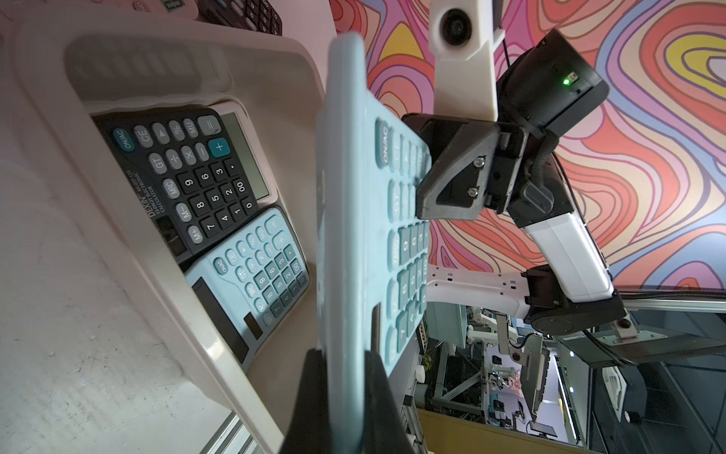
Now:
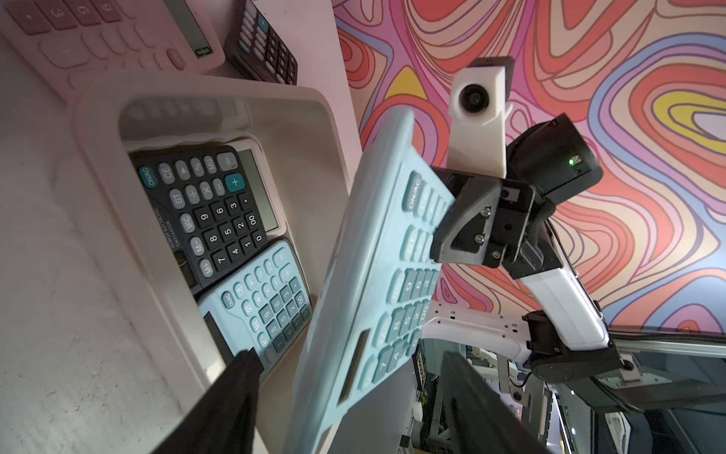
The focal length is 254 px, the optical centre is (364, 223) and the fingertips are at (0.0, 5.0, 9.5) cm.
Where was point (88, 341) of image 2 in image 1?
[82, 307]
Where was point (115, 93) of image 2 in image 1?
[60, 31]
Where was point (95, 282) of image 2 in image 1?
[82, 250]
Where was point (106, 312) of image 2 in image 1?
[97, 279]
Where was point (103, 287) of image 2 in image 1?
[90, 254]
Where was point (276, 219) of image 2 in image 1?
[267, 187]
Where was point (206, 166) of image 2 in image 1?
[187, 129]
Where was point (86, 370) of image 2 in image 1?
[84, 335]
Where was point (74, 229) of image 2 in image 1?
[52, 196]
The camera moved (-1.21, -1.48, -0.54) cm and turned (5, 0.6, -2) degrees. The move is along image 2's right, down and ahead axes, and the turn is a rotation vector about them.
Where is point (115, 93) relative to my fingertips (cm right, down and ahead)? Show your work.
Match in image 1: (60, 31)
Lens distortion: small
With the camera's turn undone = (60, 31) rotated by (-5, -0.6, 2) degrees = (78, 52)
Shift in y = 52 - 93 = -41 px
Pixels from centre = 52 - 223 = -171 px
Depth = (focal length × move down - pixels from centre × move ahead) / shift = (254 × (-1.48) - (-171) × (-0.54)) / (-41) = (-375.92 - 92.34) / (-41) = -468.26 / (-41) = 11.4 cm
Right of the camera ≈ -11.2 cm
Down from the camera ≈ -5.5 cm
Offset = (right, down, depth) - fingertips = (-11.2, -5.5, 11.4) - (0.0, 5.0, 9.5) = (-11.2, -10.5, 1.9) cm
Would closing now pinch that exact spot? no
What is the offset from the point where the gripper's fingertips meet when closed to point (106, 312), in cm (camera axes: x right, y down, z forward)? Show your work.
Match in image 1: (97, 279)
Lens distortion: small
With the camera's turn undone = (97, 279) rotated by (-5, -0.6, 2) degrees = (83, 294)
Shift in x = 83 - 106 = -23 px
Pixels from centre = 83 - 364 = -281 px
Depth = (focal length × move right - pixels from centre × move ahead) / shift = (254 × (-1.21) - (-281) × (-0.54)) / (-23) = (-307.34 - 151.74) / (-23) = -459.08 / (-23) = 20.0 cm
Right of the camera ≈ -20.4 cm
Down from the camera ≈ 6.6 cm
Offset = (right, down, depth) - fingertips = (-20.4, 6.6, 20.0) - (0.0, 5.0, 9.5) = (-20.4, 1.6, 10.5) cm
Would closing now pinch that exact spot? no
